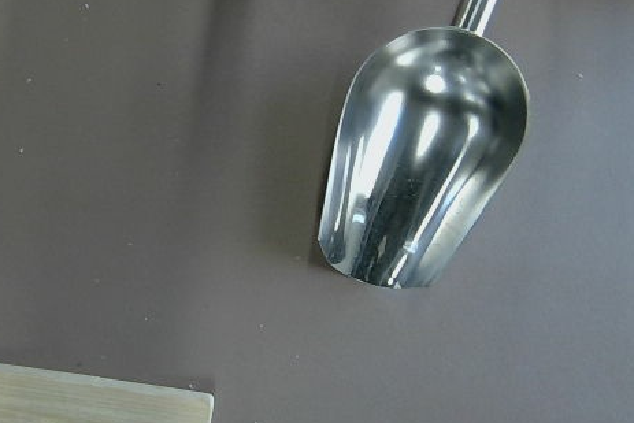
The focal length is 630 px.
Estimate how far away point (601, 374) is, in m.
0.363
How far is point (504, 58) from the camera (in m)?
0.331
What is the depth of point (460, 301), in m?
0.367
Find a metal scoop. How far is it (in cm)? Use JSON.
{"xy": [422, 171], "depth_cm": 34.8}
